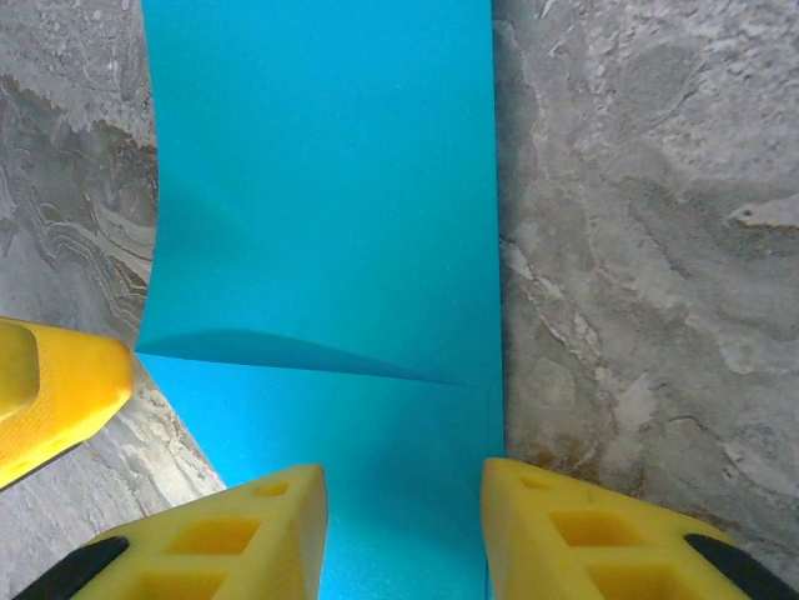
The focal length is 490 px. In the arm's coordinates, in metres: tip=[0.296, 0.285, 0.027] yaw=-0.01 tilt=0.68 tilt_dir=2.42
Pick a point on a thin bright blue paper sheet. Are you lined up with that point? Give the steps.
Thin bright blue paper sheet: pixel (320, 328)
Going straight down, the gripper lands at: (425, 472)
Offset right in the image: about -0.025 m
Offset up in the image: about 0.030 m
Image right, in the arm's axes = (cos(yaw), sin(yaw)) = (cos(-0.01), sin(-0.01)) = (1.000, -0.010)
Image up, in the arm's axes = (-sin(yaw), cos(yaw)) = (0.010, 1.000)
Move = offset right * image right + offset up * image up = -0.025 * (1.000, -0.010) + 0.030 * (0.010, 1.000) = (-0.025, 0.030) m
Target = tip + move = (0.296, 0.285) + (-0.025, 0.030) = (0.271, 0.315) m
Length of the move = sqrt((-0.025)^2 + 0.030^2) = 0.039 m
Lined up (within 0.02 m)? 0.039 >= 0.02, so no
